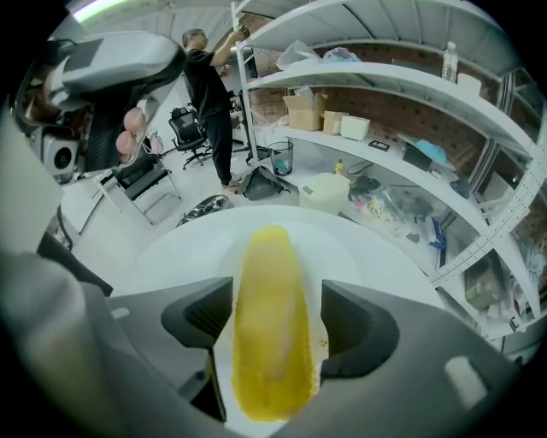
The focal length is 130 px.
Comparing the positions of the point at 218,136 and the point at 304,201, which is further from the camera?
the point at 218,136

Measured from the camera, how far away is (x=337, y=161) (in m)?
1.21

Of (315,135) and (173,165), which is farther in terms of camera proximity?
(173,165)

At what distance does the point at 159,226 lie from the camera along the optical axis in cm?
116.0

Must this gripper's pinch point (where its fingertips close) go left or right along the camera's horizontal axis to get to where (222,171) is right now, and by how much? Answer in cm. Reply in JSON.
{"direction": "left", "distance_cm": 54.6}

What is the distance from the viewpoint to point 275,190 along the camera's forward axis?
1248 millimetres

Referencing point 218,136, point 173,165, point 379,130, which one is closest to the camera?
point 379,130

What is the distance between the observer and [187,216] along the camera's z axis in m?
0.98

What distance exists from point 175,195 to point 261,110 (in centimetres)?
185.2

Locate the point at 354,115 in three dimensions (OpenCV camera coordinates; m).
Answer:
(0.716, -0.921, 0.873)

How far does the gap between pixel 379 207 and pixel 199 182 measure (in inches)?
81.29

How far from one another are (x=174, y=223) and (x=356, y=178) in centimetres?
181.8

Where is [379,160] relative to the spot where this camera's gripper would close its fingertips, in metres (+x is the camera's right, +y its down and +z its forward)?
(0.516, -0.330, 0.393)

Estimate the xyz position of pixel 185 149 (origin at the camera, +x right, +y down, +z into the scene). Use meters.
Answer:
(-1.595, -1.211, 1.880)

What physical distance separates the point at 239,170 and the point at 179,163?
6.121ft

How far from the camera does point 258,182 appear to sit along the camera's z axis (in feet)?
4.17

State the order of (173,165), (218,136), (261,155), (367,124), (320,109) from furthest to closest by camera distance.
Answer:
(173,165) > (261,155) > (218,136) > (320,109) > (367,124)

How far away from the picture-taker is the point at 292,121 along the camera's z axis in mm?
821

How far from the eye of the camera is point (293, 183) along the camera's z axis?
1.12m

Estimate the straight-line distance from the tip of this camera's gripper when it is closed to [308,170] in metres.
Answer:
1.25

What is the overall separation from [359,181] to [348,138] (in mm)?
432

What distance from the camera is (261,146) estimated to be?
2163mm

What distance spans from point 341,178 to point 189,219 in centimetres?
116.8

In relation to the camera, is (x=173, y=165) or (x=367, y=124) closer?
(x=367, y=124)

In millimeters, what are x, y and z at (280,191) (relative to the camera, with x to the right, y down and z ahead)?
(58, -261, 1286)

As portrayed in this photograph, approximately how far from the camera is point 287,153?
1030 mm
